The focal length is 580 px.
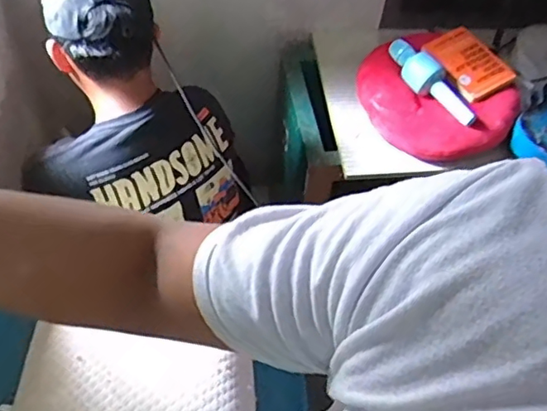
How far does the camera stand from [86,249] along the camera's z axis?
37.6cm

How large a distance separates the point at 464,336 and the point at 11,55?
1.433 metres

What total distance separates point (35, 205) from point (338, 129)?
3.442ft

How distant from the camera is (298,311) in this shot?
0.994ft

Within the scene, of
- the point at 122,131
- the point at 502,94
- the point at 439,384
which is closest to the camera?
the point at 439,384

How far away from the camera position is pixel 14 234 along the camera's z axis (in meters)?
0.360

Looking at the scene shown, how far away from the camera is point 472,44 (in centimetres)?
131.6

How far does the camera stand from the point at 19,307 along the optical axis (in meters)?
0.391

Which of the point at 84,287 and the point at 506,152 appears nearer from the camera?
the point at 84,287

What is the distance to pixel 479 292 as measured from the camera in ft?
0.721

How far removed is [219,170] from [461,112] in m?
0.532

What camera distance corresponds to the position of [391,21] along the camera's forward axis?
1558mm

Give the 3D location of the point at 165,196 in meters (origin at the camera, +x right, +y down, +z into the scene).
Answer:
(-0.206, -0.017, 1.108)

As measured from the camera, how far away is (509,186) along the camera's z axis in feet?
0.799

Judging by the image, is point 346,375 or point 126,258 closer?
point 346,375

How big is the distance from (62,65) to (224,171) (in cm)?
35.8

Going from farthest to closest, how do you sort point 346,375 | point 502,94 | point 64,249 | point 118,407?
point 502,94 → point 118,407 → point 64,249 → point 346,375

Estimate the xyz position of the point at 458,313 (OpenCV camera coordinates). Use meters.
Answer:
(0.072, 0.042, 0.223)

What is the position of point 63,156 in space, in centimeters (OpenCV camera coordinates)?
(-36.3, -8.5, 101.3)

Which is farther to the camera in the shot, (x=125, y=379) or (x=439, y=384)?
(x=125, y=379)

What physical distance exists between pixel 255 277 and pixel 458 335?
0.431 ft

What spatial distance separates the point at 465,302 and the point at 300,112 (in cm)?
119.3

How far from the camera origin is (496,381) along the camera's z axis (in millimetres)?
212
